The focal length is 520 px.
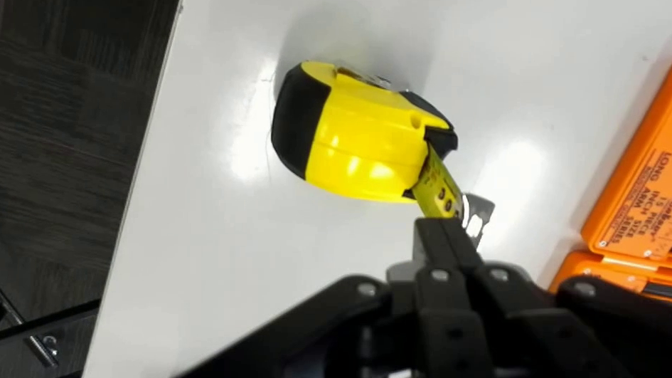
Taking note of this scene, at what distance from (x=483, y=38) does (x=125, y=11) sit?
1.179 metres

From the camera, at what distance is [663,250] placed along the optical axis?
1.139 feet

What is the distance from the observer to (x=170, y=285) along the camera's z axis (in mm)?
337

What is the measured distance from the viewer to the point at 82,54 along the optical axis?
1.295 m

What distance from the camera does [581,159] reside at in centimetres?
32.7

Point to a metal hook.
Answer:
[477, 216]

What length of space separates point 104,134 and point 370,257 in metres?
1.241

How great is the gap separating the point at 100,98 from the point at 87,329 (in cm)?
72.8

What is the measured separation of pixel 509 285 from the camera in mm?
124

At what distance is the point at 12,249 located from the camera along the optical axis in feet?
5.035

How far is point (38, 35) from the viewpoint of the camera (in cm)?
126.7

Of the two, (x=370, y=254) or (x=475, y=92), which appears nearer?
(x=475, y=92)

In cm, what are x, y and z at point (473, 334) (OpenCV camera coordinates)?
(2.6, 2.7, 9.7)

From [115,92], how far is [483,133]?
1237 mm

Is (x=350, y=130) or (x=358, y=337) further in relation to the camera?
(x=350, y=130)

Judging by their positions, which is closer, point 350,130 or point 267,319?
point 350,130

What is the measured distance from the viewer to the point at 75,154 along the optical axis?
1417mm

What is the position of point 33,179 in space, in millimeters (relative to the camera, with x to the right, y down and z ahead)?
(-831, -25, 1443)
